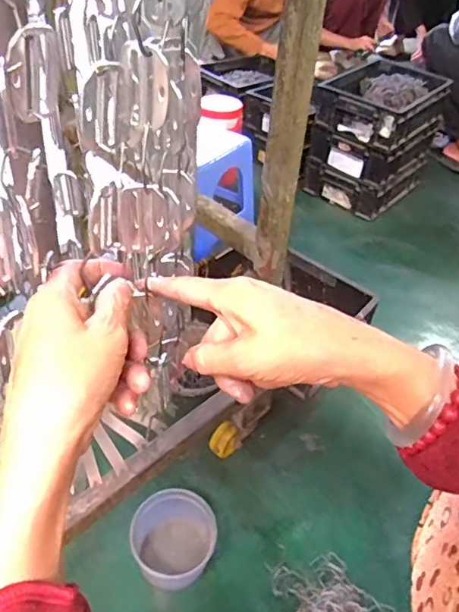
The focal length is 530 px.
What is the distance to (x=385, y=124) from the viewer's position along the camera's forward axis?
4.159ft

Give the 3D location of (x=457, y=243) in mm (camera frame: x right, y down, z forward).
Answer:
(607, -170, 1383)

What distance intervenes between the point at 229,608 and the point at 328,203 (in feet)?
3.545

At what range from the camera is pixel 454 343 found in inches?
45.08

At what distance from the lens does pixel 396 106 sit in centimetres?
139.4

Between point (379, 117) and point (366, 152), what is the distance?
0.108 meters

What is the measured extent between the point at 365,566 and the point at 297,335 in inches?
24.62

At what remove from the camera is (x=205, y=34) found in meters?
1.919

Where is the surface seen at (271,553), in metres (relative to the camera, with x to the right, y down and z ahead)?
(0.061, 0.350, 0.796)

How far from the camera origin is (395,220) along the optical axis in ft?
4.628

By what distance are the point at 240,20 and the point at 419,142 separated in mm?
812

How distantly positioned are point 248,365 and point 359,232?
3.798 ft

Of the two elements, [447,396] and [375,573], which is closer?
[447,396]

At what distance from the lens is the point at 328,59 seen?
2.278m

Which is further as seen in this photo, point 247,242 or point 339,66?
point 339,66

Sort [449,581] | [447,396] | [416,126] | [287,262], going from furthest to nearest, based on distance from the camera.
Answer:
[416,126], [287,262], [449,581], [447,396]

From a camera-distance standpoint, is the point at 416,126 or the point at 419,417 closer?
the point at 419,417

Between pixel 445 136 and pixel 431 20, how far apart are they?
3.023 feet

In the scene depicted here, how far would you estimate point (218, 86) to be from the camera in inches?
61.88

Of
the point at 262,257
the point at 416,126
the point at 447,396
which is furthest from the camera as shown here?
the point at 416,126

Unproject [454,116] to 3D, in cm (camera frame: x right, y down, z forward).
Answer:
(73.2, -61.8, 165.3)

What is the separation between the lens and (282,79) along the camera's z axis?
501mm

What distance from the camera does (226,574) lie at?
2.528 feet
